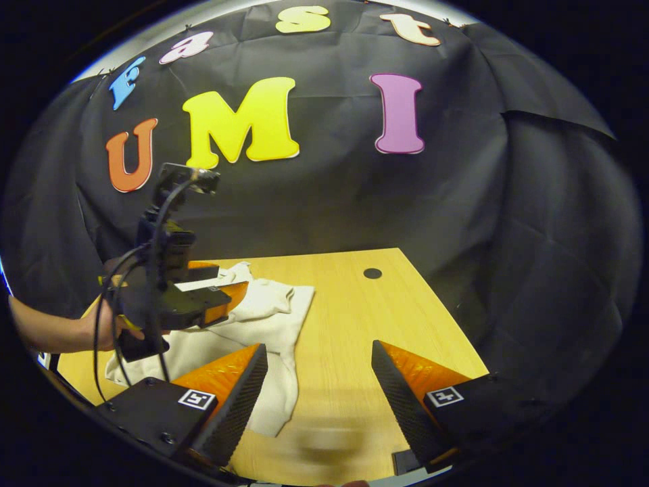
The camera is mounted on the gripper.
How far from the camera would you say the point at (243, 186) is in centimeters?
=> The distance between the lens and the point at (243, 186) is 59.5cm.
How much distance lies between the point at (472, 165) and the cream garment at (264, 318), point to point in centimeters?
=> A straight line from the point at (472, 165) to the cream garment at (264, 318) would be 78.9cm long.
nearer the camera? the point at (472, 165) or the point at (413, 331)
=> From the camera's viewpoint, the closer of the point at (472, 165) and the point at (413, 331) is the point at (413, 331).
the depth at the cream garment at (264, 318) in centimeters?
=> The distance from the camera to the cream garment at (264, 318) is 43.8cm.
